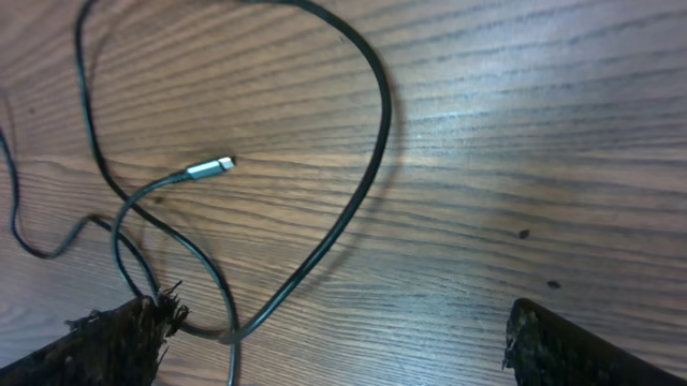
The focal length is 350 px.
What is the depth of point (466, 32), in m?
0.156
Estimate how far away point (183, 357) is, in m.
0.277
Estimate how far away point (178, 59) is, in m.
0.227
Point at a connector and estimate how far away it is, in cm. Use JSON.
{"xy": [208, 169], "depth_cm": 21.9}
